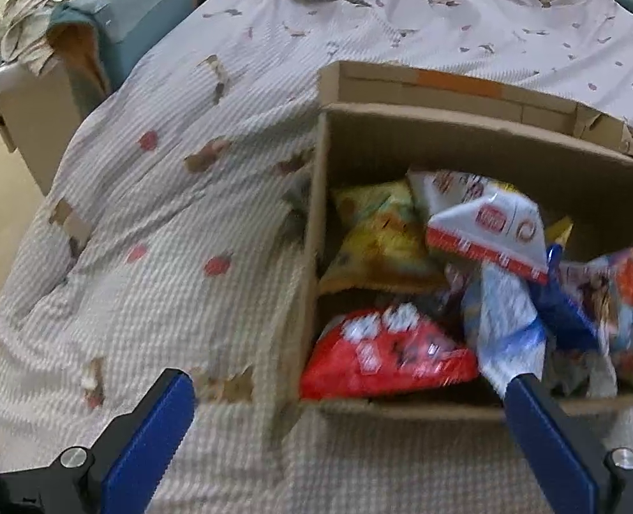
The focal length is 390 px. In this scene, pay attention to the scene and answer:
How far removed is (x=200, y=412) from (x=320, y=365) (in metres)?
0.117

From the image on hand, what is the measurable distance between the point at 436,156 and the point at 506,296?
0.118m

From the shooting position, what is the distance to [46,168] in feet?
2.384

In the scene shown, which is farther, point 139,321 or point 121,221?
point 121,221

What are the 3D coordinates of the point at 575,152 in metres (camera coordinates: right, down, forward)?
(0.187, -0.078, 0.234)

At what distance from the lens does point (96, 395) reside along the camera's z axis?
0.273 metres

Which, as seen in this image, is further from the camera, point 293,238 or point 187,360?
point 293,238

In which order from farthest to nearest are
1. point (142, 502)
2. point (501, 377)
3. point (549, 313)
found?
1. point (549, 313)
2. point (501, 377)
3. point (142, 502)

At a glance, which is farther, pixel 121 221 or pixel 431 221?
pixel 121 221

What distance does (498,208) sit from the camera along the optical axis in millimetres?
213

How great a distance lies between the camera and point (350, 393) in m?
0.200

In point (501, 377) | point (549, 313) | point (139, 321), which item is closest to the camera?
point (501, 377)

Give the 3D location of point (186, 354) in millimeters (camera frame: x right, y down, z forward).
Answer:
(-103, 76, 291)

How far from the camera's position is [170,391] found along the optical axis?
0.321ft

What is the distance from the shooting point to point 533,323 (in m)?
0.227

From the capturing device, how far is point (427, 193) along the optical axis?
266 mm

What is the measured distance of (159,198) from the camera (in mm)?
378

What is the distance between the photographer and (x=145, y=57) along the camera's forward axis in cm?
42.5

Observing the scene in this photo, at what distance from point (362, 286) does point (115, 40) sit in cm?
38.2

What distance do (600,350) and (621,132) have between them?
225 millimetres

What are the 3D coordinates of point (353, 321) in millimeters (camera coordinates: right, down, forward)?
(22, 38, 231)

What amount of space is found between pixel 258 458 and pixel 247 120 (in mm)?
335
